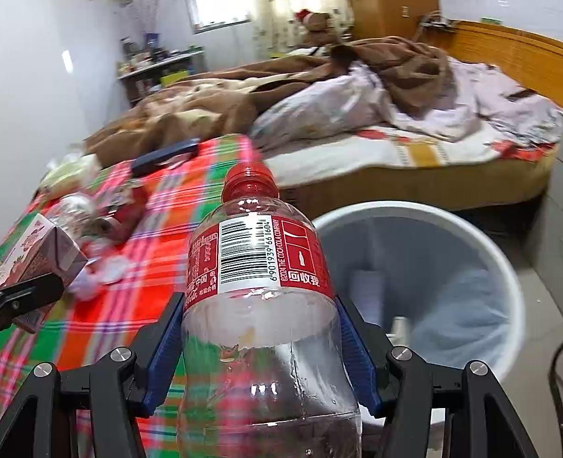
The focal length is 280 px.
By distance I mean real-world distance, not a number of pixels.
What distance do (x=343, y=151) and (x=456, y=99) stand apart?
22.74 inches

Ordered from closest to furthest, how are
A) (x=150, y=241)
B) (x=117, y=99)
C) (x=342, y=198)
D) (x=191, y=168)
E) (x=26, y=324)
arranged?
(x=26, y=324), (x=150, y=241), (x=191, y=168), (x=342, y=198), (x=117, y=99)

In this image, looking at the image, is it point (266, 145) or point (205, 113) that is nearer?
point (266, 145)

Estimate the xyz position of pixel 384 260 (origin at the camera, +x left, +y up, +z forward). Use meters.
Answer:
(-0.128, -0.039, 0.332)

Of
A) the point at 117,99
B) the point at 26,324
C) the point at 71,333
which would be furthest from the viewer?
the point at 117,99

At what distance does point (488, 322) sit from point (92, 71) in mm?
2538

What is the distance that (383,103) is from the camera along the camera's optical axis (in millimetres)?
789

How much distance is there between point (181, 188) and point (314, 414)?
15.85 inches

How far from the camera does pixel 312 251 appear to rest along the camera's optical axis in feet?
0.36

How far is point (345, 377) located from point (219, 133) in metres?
0.67

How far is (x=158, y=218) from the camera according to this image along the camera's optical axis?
35.8cm

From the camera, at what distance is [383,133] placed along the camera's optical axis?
758 mm

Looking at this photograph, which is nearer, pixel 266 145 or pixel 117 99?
pixel 266 145

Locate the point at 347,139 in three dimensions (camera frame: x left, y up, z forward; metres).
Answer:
(-0.185, 0.245, 0.735)

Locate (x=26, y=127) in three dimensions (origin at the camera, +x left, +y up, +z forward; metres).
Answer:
(1.417, 0.580, 1.010)

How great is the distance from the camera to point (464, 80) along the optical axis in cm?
82.6

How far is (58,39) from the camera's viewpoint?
44.47 inches

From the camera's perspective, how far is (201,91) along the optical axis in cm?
94.7

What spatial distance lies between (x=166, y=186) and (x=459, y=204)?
743mm

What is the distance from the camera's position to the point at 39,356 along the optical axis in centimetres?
19.2

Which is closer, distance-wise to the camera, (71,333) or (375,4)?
(71,333)

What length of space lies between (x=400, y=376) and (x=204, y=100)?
38.96 inches

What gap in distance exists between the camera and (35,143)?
1099 mm
